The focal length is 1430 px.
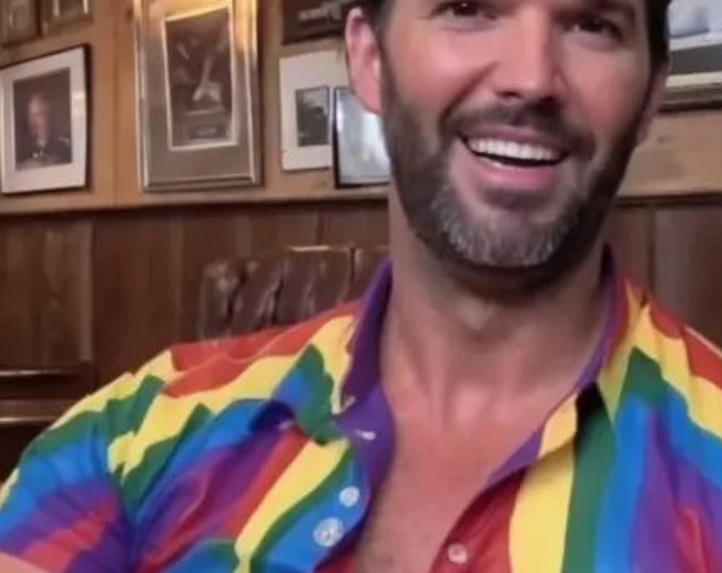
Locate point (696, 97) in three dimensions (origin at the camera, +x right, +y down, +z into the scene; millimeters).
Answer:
(571, -322, 2408)

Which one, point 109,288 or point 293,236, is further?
point 109,288

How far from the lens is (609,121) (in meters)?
1.30

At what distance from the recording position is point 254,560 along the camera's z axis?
123 centimetres

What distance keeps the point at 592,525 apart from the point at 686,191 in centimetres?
139

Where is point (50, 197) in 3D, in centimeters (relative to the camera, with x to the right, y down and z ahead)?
(-99, -28, 458)

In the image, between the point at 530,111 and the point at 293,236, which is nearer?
the point at 530,111

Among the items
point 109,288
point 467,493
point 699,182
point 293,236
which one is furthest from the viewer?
point 109,288

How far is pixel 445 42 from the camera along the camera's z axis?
1.32 meters

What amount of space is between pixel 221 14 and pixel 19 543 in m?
2.64

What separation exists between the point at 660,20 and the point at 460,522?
531 millimetres

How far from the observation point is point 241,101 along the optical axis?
3.65 metres

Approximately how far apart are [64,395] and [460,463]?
3162 mm

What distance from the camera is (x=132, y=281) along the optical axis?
418 centimetres

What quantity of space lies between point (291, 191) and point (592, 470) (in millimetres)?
2340

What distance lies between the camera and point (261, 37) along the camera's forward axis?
3.61m

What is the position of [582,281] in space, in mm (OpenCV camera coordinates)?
(210, -5, 1348)

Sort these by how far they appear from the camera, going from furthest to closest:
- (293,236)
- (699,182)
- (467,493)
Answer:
(293,236)
(699,182)
(467,493)

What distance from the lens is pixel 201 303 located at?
10.3 feet

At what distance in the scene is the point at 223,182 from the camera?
3.69 m

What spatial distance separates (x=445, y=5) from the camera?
1.32 m

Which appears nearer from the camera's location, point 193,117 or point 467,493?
point 467,493

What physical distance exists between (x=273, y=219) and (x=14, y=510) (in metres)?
2.33
